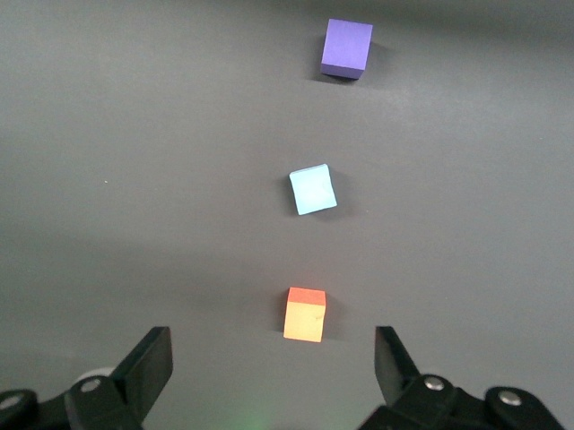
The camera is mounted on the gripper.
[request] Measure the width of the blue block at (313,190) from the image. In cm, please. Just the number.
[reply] 6.0
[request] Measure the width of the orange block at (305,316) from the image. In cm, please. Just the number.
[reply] 6.0
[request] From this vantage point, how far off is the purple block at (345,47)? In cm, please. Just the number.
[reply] 47.8
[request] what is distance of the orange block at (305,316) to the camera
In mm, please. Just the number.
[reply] 542
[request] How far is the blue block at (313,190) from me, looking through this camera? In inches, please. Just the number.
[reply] 20.4
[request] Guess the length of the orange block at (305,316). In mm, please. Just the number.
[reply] 86
